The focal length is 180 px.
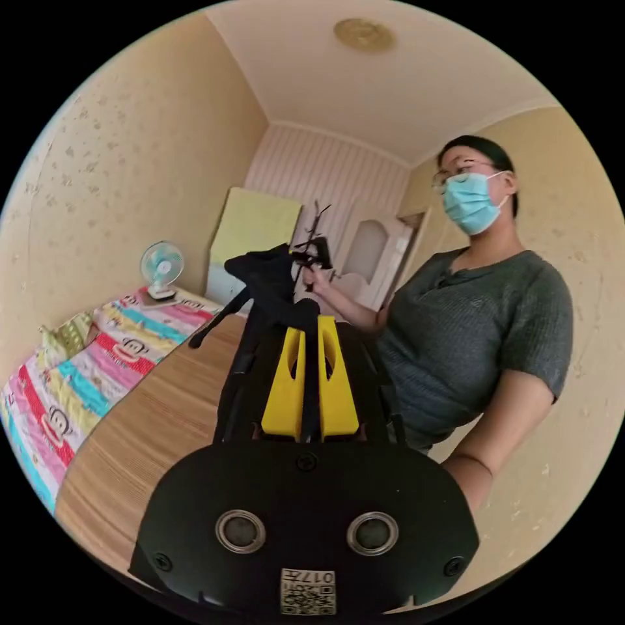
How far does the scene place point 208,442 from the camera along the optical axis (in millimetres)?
680

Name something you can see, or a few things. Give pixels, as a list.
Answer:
- black long sleeve (277, 287)
